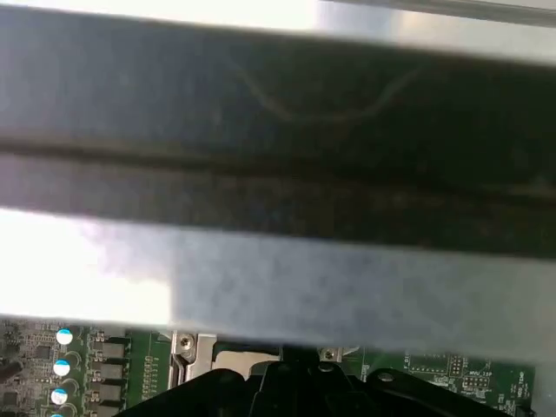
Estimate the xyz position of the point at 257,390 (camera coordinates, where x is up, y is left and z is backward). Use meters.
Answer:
(-0.062, 0.007, -0.119)

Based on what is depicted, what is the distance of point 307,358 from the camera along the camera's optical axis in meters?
0.14

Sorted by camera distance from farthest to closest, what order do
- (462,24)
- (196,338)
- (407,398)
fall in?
(462,24), (196,338), (407,398)

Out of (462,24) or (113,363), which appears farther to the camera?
(462,24)

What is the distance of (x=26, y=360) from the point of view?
0.17 meters

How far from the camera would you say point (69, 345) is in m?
0.17

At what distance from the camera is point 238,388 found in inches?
4.52

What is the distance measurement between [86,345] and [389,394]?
0.15 metres

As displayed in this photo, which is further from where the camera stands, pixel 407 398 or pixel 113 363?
pixel 113 363

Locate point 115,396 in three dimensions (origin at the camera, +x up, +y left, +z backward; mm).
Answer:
(-90, 80, -167)

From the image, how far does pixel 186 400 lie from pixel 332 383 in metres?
0.05

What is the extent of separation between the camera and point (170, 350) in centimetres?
17.1

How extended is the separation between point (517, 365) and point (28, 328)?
0.25 metres

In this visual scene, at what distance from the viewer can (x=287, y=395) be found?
10.6cm

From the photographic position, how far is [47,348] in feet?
0.56

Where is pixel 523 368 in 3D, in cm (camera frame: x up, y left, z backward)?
(-8.1, -12.8, -17.6)

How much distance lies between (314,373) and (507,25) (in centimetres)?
21.8

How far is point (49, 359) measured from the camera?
6.75 inches

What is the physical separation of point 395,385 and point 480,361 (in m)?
0.09

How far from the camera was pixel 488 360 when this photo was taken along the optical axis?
17.5cm

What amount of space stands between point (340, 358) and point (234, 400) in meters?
0.08

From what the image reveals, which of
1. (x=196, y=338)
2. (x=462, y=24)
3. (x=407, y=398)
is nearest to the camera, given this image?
(x=407, y=398)
